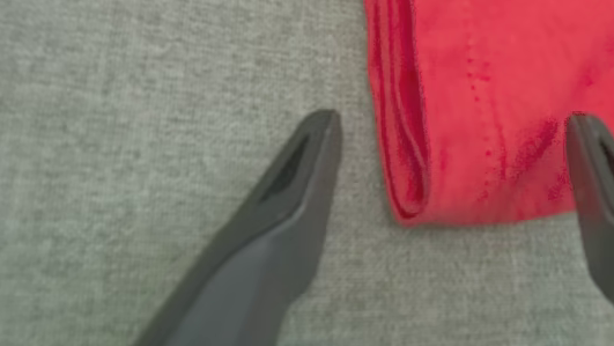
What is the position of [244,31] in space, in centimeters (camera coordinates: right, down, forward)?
(-1.1, -2.6, 10.6)

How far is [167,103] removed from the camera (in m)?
0.102

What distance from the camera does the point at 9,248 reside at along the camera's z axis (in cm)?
9.4

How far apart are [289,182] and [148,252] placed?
0.081 ft

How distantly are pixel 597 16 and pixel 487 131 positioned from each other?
0.044m

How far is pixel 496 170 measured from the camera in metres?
0.097

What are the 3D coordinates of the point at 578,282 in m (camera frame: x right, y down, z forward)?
(0.052, 0.022, 0.104)

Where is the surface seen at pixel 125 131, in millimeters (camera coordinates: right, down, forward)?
(-29, -7, 100)

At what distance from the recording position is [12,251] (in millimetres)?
94

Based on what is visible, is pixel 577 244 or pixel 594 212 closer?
pixel 594 212

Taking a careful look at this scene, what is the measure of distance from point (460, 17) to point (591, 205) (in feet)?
0.149

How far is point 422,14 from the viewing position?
10.2 centimetres

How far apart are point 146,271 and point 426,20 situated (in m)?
0.063

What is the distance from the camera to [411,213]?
0.098 metres

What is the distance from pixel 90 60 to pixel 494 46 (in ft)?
0.237

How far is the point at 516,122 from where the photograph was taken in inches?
3.96

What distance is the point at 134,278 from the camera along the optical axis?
95 mm

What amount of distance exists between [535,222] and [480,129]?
0.077 ft

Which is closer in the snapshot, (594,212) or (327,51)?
(594,212)

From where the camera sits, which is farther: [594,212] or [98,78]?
[98,78]

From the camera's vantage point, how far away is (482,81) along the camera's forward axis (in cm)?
10.1
